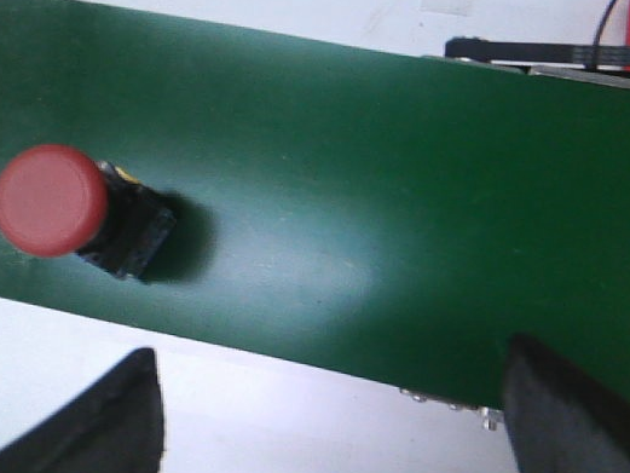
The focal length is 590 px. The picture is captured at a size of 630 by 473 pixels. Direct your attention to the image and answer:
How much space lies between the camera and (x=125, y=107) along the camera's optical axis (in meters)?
0.281

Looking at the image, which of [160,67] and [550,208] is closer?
[550,208]

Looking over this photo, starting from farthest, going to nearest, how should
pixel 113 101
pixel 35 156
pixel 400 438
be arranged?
pixel 400 438 > pixel 113 101 > pixel 35 156

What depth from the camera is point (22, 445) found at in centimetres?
8.2

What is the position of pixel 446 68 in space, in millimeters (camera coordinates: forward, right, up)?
(271, 60, 77)

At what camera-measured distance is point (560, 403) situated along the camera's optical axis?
0.090m

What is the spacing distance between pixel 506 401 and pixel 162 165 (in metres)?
0.205

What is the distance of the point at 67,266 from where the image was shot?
0.899 feet

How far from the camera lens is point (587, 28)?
34.1cm

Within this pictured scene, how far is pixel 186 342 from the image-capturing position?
339 millimetres

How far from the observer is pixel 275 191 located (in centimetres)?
27.1

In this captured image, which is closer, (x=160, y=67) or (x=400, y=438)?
(x=160, y=67)

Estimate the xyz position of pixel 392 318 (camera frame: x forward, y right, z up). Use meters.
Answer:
(0.260, 0.034, -0.036)

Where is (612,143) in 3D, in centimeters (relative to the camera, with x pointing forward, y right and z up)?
(26.1, 13.1, 4.1)

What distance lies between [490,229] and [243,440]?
0.578 ft

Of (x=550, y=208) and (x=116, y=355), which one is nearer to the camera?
(x=550, y=208)

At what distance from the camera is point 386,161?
26.8 cm

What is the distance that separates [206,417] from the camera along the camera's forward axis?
332 mm

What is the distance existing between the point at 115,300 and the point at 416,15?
23.4 centimetres

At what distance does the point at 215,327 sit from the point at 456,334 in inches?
4.15

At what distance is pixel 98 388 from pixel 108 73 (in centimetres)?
22.2

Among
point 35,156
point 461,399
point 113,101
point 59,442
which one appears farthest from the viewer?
point 113,101

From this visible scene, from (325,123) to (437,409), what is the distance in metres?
0.164
